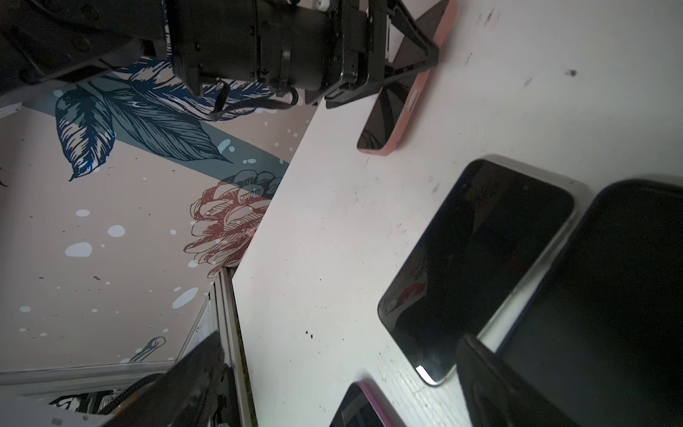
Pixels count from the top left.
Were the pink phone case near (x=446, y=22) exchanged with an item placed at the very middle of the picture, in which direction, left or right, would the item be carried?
Right.

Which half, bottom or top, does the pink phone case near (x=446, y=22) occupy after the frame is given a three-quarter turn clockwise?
Top.

